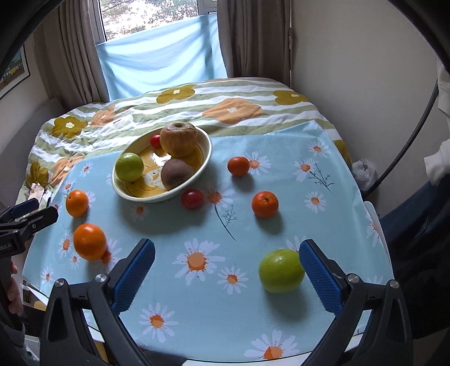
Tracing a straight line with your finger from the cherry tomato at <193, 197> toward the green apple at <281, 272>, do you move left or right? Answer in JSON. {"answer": "right"}
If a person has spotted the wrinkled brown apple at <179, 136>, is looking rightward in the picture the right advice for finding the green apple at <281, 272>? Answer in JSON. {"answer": "yes"}
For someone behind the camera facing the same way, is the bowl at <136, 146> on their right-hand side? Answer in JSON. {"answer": "no"}
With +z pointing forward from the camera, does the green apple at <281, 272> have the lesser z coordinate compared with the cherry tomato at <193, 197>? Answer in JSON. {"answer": "yes"}
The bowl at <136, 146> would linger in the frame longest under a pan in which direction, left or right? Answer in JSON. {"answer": "left"}
